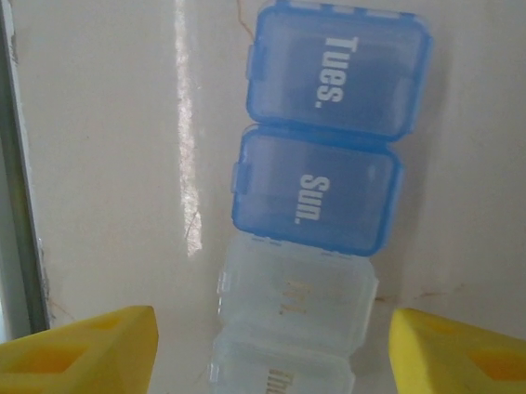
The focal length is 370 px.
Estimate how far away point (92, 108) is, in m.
0.118
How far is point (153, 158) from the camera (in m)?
0.117
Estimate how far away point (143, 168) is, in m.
0.119
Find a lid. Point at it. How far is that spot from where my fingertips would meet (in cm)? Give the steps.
Where the fingertips would meet: at (272, 323), depth ≈ 9.4 cm
Lid: at (332, 67), depth ≈ 8.5 cm
Forward = object depth − fingertip depth = 8.5 − 9.4 = -0.9 cm
Right of the fingertips ≈ 1.4 cm
Down from the fingertips ≈ -6.3 cm
Distance = √(forward² + right² + down²) = √((-0.9)² + 1.4² + (-6.3)²) = 6.5 cm
